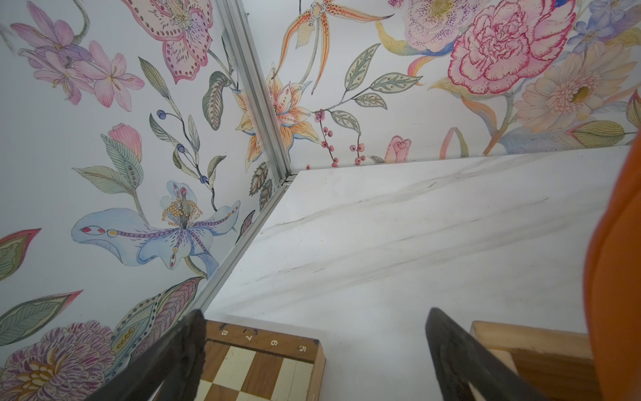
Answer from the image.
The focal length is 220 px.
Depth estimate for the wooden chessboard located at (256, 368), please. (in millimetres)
The wooden chessboard located at (256, 368) sits about 171 millimetres away.
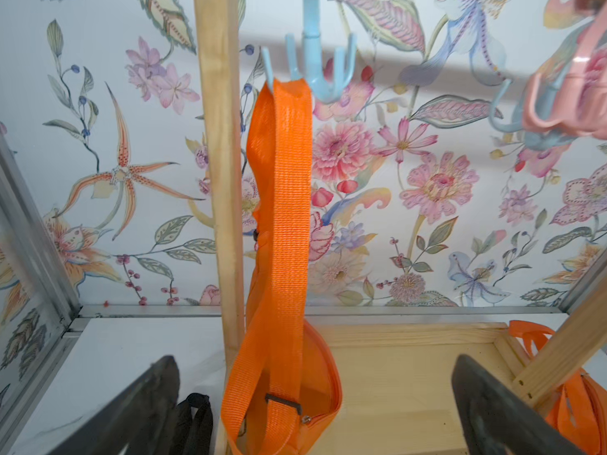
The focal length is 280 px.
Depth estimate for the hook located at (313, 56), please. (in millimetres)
The hook located at (313, 56) sits about 171 millimetres away.
